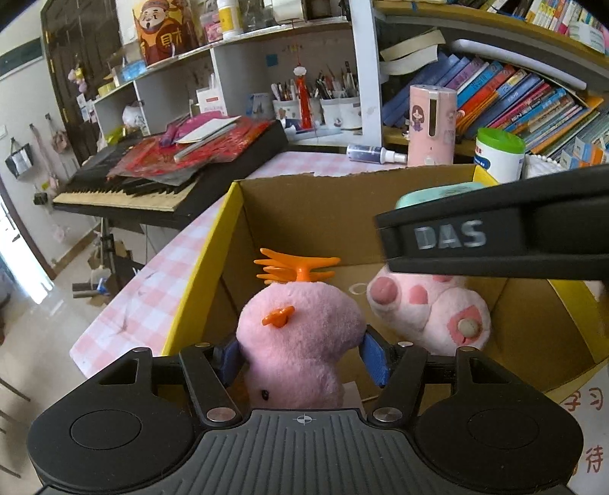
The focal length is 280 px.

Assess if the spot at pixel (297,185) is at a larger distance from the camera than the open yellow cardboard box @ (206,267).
yes
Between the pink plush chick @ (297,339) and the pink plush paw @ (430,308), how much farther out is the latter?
7.7 cm
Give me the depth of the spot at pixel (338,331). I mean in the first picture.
11.9 cm
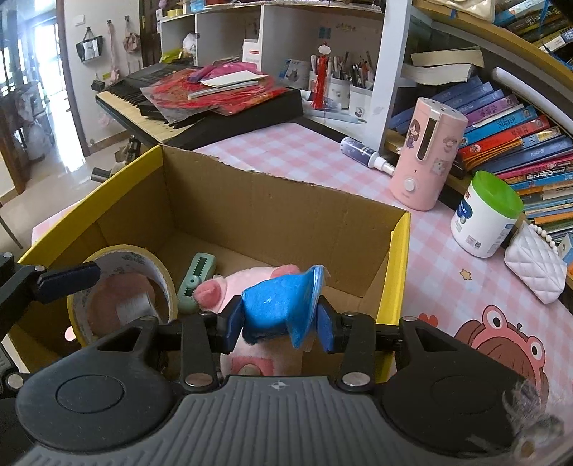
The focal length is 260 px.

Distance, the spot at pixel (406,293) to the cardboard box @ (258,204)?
18.7 cm
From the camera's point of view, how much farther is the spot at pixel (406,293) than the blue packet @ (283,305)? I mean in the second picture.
14.9 cm
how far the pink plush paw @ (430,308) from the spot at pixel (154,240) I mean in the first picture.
128.3 cm
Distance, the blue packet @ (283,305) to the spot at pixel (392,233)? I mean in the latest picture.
11.5 cm
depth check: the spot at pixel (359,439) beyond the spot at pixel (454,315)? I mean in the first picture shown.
no
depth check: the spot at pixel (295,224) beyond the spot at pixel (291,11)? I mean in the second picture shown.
no
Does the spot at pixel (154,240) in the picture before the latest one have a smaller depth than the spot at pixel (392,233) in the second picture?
no
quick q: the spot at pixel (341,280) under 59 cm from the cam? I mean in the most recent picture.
yes
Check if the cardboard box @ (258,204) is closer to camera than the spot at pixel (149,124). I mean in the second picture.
yes
